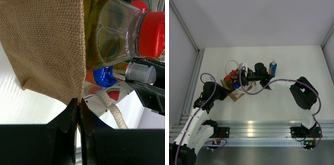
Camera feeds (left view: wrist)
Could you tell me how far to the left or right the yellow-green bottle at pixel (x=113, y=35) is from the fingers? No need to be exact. right: 0.02 meters
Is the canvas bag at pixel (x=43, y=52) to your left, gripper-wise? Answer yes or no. yes
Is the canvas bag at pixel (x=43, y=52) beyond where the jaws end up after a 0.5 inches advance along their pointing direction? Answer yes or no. yes
